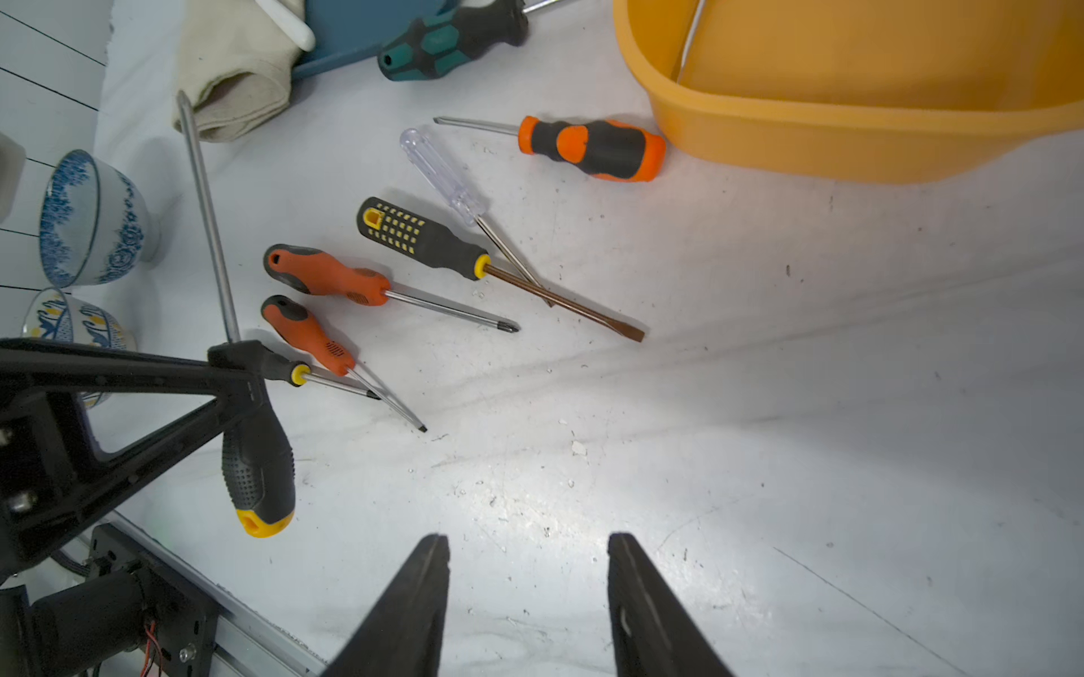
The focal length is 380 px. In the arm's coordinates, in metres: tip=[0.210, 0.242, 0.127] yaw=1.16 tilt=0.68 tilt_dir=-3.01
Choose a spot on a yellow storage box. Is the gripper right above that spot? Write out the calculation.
Yellow storage box: pixel (850, 117)
Going straight down, the gripper lands at: (612, 465)
Offset right in the image: about 0.088 m
Offset up in the image: about 0.117 m
Image right, in the arm's axes = (cos(yaw), sin(yaw)) = (cos(1.16), sin(1.16)) = (0.399, 0.917)
Image up, in the arm's axes = (-sin(yaw), cos(yaw)) = (-0.917, 0.399)
Move = offset right * image right + offset up * image up = 0.088 * (0.399, 0.917) + 0.117 * (-0.917, 0.399) = (-0.072, 0.127) m
Target = tip + move = (0.210, 0.242) + (-0.072, 0.127) = (0.138, 0.369) m
Distance to move = sqrt((-0.072)^2 + 0.127^2) = 0.146 m
Lined up (within 0.02 m)? 0.146 >= 0.02, so no
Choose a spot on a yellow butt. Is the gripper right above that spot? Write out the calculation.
Yellow butt: pixel (258, 463)
Going straight down, the gripper lands at: (612, 465)
Offset right in the image: about -0.132 m
Offset up in the image: about 0.007 m
Image right, in the arm's axes = (cos(yaw), sin(yaw)) = (cos(1.16), sin(1.16)) = (0.399, 0.917)
Image up, in the arm's axes = (-sin(yaw), cos(yaw)) = (-0.917, 0.399)
Move = offset right * image right + offset up * image up = -0.132 * (0.399, 0.917) + 0.007 * (-0.917, 0.399) = (-0.059, -0.118) m
Target = tip + move = (0.210, 0.242) + (-0.059, -0.118) = (0.151, 0.124) m
Distance to move = sqrt((-0.059)^2 + (-0.118)^2) = 0.132 m
Lined up (within 0.02 m)? 0.132 >= 0.02, so no
